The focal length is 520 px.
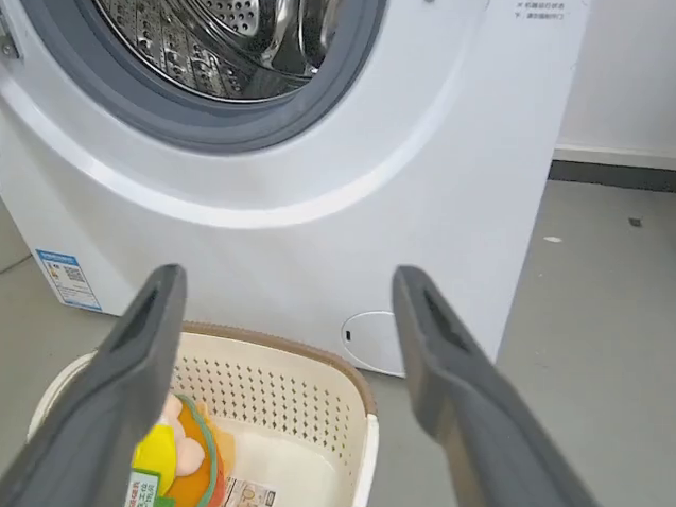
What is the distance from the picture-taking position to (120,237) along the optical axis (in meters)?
0.60

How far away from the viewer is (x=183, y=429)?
0.53 meters

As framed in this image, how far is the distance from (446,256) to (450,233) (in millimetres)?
27

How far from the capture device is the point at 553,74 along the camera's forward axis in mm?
371

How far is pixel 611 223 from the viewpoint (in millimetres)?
901

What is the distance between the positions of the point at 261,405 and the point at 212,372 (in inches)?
2.69

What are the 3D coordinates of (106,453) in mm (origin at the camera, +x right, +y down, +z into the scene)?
(-32, 28, 69)

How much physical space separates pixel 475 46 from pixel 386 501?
456 millimetres

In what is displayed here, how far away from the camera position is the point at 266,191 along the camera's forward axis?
0.52 metres

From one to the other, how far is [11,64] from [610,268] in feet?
2.75

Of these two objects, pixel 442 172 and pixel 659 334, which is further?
pixel 659 334

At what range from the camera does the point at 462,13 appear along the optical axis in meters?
0.37

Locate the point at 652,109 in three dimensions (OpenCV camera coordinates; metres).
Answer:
(0.489, -0.226, 0.862)

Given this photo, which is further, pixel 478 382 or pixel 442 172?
pixel 442 172

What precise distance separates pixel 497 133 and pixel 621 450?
1.370ft

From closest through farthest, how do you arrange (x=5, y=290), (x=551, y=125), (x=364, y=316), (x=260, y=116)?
1. (x=551, y=125)
2. (x=260, y=116)
3. (x=364, y=316)
4. (x=5, y=290)

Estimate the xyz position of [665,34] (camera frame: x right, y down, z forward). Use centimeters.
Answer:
(46.9, -31.6, 78.7)

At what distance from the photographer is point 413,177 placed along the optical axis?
17.81 inches

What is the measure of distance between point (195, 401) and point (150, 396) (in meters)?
0.57

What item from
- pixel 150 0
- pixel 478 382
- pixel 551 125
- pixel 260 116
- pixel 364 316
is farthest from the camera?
pixel 150 0

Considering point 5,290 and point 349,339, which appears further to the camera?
point 5,290

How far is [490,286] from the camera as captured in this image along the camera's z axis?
513 millimetres

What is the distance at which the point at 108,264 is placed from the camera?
649 millimetres
